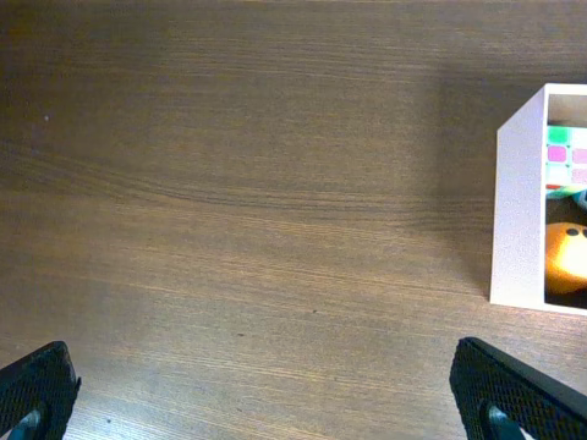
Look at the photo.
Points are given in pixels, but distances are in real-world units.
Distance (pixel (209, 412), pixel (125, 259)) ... 20.0 cm
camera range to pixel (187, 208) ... 46.7 cm
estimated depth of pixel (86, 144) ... 49.6 cm
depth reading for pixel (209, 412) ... 42.4 cm
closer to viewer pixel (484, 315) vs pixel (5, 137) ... pixel (484, 315)
